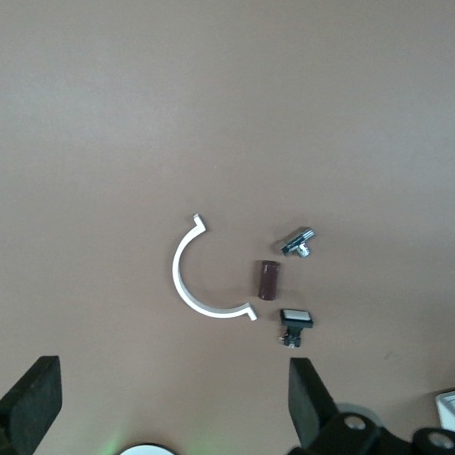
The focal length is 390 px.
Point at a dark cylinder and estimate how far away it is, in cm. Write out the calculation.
Location: (270, 268)
Endpoints: (267, 299), (271, 261)
Size in the image = sqrt((271 - 267)**2 + (299 - 261)**2) = 38 px
Real size ~ 6.3 cm
Distance from the camera = focal length * real size / size in the image = 390 * 6.3 / 38 = 64.7 cm
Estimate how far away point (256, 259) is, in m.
0.649
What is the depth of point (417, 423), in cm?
68.7
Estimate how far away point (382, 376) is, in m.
0.675
